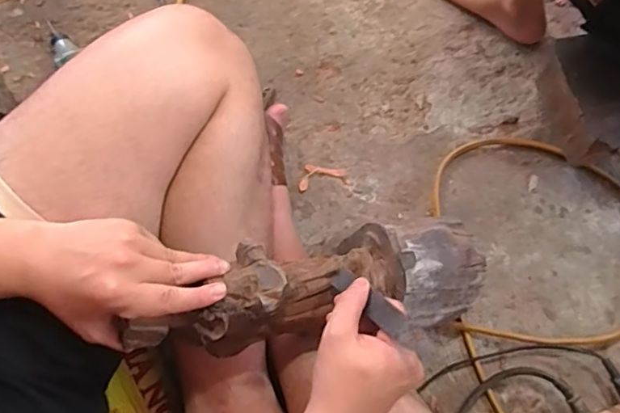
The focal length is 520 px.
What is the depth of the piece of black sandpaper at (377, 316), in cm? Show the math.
Endpoints: (336, 273), (423, 351)
True size ≈ 9.5 cm
Size in the image = √((423 − 336)² + (351 − 273)²) = 117 px
Distance = focal length × true size ÷ size in the image = 520 × 9.5 ÷ 117 = 42.2 cm
